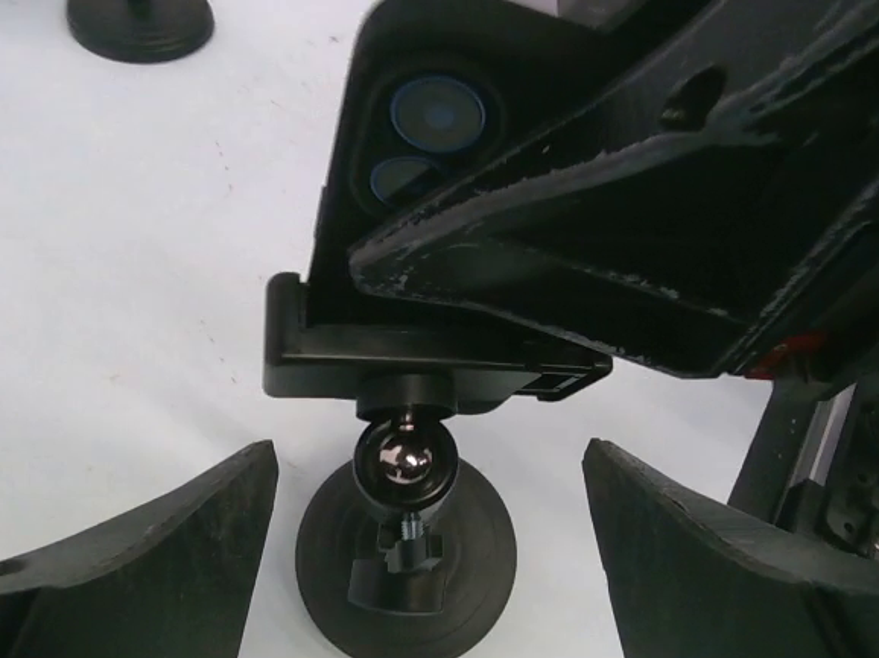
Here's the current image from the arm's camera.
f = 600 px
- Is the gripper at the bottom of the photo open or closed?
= It's open.
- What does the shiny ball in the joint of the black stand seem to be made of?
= Polished metal
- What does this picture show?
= A gripper's two dark fingers are on either side of a black stand with a round base, which holds a dark phone-like device on a white surface, while another black gripper-like part reaches in from the right.
